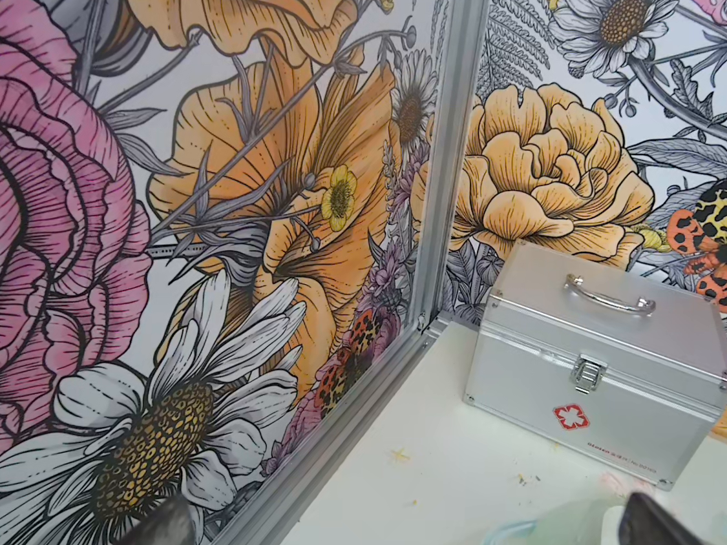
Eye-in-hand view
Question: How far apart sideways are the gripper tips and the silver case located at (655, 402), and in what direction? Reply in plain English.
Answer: In the left-right direction, the silver case is displaced from the claw by 25.3 centimeters to the right.

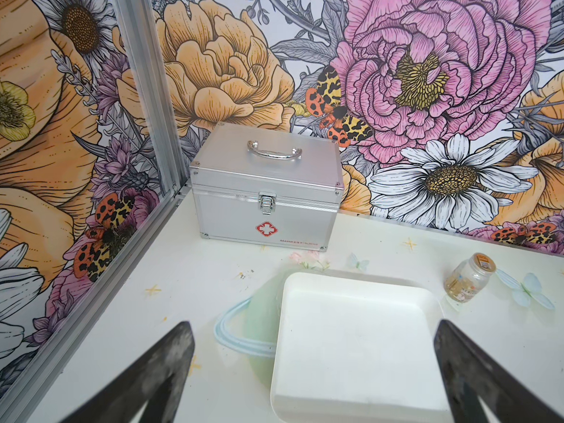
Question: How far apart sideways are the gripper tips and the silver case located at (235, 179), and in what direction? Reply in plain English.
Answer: In the left-right direction, the silver case is displaced from the claw by 13.3 centimeters to the left.

